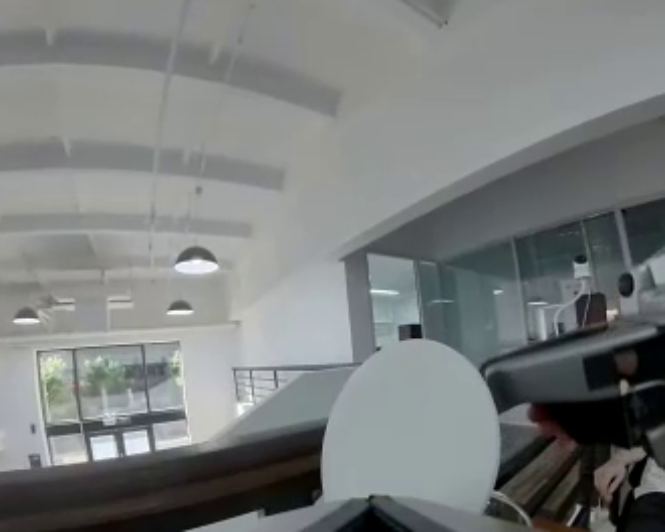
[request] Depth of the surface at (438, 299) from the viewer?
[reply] The distance from the camera to the surface at (438, 299) is 4.45 m.
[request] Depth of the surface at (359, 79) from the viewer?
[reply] The distance from the camera to the surface at (359, 79) is 3.13 m.
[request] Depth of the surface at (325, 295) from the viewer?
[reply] The distance from the camera to the surface at (325, 295) is 3.91 m.
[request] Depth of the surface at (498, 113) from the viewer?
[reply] The distance from the camera to the surface at (498, 113) is 1.73 m.
